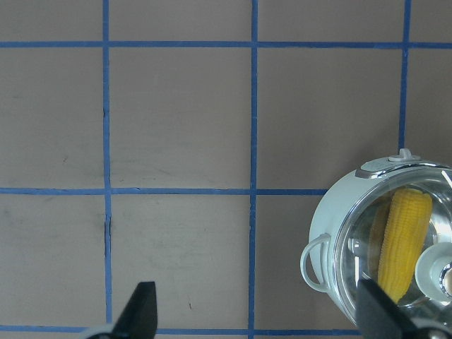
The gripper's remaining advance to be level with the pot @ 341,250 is 242mm.
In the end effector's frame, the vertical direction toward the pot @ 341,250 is down.
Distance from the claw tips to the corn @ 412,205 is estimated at 369mm.
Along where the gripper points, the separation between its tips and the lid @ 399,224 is 286mm.
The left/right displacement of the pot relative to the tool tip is 129mm right.
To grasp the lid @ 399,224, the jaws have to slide right.
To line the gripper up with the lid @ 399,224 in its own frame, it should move 224mm right and 47mm down.
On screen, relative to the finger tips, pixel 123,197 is higher.
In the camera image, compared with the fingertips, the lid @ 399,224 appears higher.
